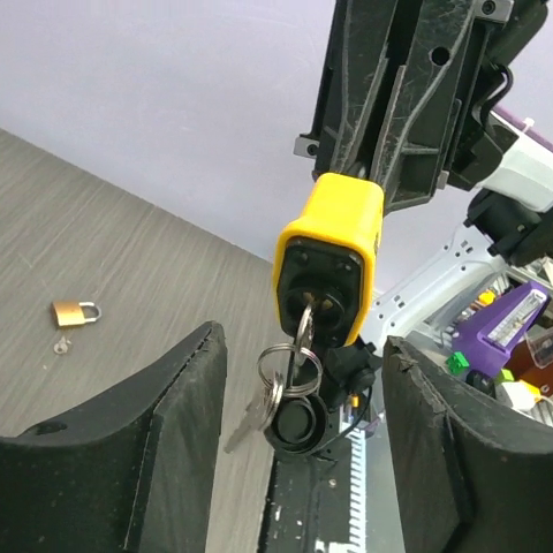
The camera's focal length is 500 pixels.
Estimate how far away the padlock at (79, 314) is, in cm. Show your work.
True size ≈ 5.4 cm
Endpoints: (55, 314), (100, 314)
Apparent size = 100 - 55 = 45 px
Distance = focal length · true size / apparent size = 500 · 5.4 / 45 = 60.0 cm
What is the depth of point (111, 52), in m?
0.757
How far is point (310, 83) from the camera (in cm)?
76.2
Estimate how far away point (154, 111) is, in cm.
80.6
